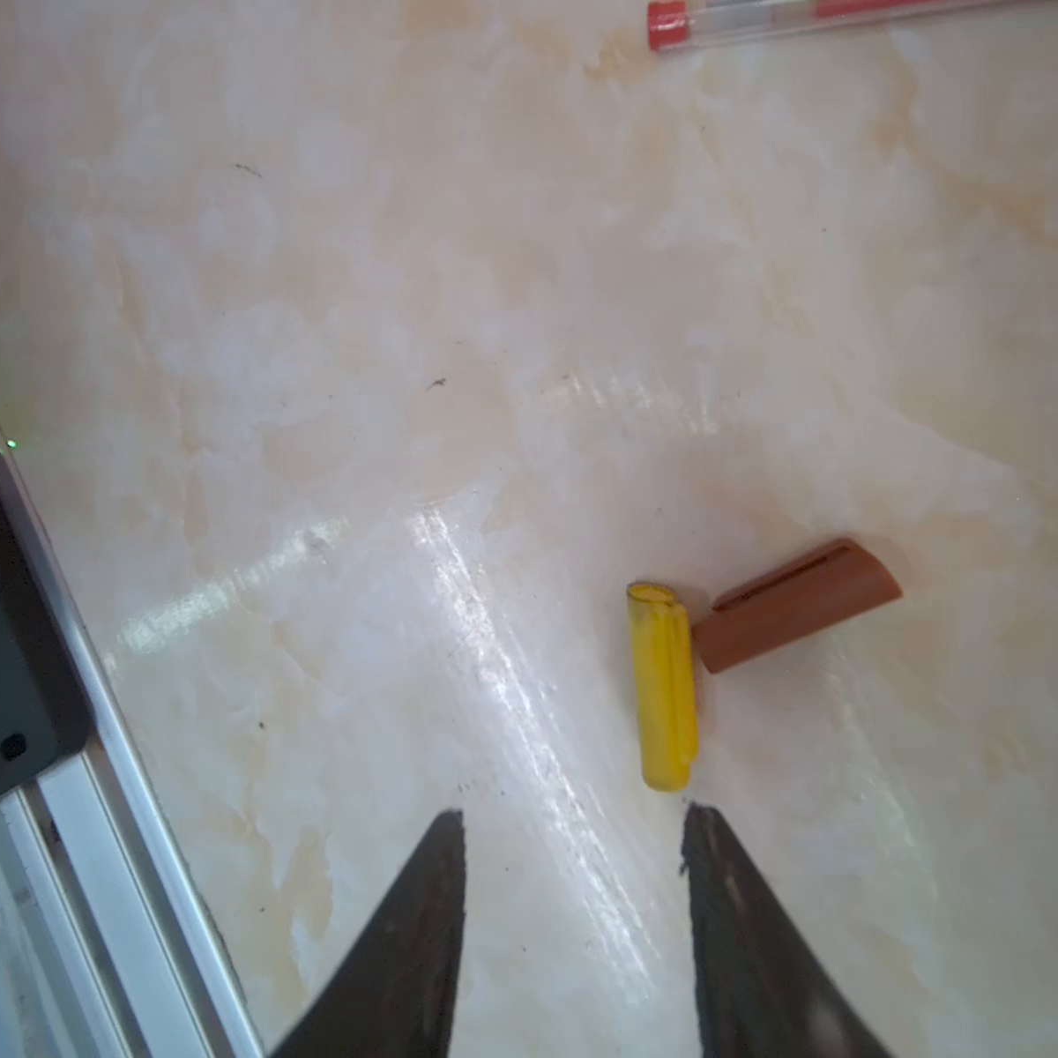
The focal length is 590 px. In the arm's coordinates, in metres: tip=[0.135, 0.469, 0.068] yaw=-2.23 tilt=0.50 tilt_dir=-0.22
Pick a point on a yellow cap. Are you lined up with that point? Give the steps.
Yellow cap: pixel (668, 685)
Spot straight below the gripper: (613, 722)
Error right in the image ≈ 0.014 m
Error up in the image ≈ 0.012 m
Image right, in the arm's axes = (cos(yaw), sin(yaw)) = (cos(-2.23), sin(-2.23)) = (-0.612, -0.790)
Image up, in the arm's axes = (-sin(yaw), cos(yaw)) = (0.790, -0.612)
Move = error right × image right + error up × image up = 0.014 × (-0.612, -0.790) + 0.012 × (0.790, -0.612) = (0.001, -0.018) m
Goal = tip + move = (0.135, 0.469) + (0.001, -0.018) = (0.136, 0.451) m
Length of the move = √(0.001² + (-0.018)²) = 0.018 m
Lined up (within 0.02 m)? 0.018 < 0.02, so yes
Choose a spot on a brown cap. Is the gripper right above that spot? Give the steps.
Brown cap: pixel (796, 610)
Spot straight below the gripper: (613, 722)
Error right in the image ≈ 0.040 m
Error up in the image ≈ 0.028 m
Image right, in the arm's axes = (cos(yaw), sin(yaw)) = (cos(-2.23), sin(-2.23)) = (-0.612, -0.790)
Image up, in the arm's axes = (-sin(yaw), cos(yaw)) = (0.790, -0.612)
Move = error right × image right + error up × image up = 0.040 × (-0.612, -0.790) + 0.028 × (0.790, -0.612) = (-0.002, -0.049) m
Goal = tip + move = (0.135, 0.469) + (-0.002, -0.049) = (0.133, 0.420) m
Length of the move = √((-0.002)² + (-0.049)²) = 0.049 m
Lined up (within 0.02 m)? 0.049 ≥ 0.02, so no
